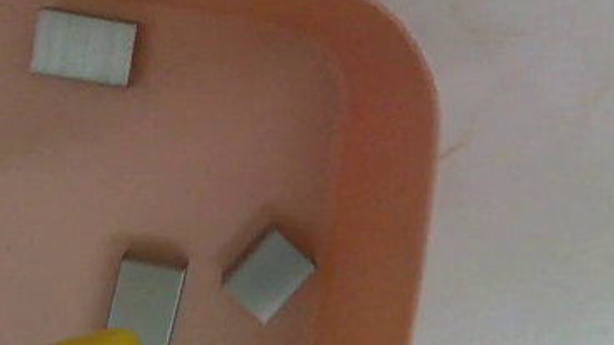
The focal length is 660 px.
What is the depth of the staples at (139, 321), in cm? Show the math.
Physical span ≈ 1.3 cm
Edge pixels: (110, 315), (172, 329)
Apparent span = sqrt((172 - 110)^2 + (329 - 315)^2) = 64 px
Distance from the camera = focal length * physical span / apparent span = 660 * 1.3 / 64 = 13.4 cm
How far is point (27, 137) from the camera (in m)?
0.12
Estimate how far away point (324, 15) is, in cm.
11.7
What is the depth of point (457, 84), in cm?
14.0
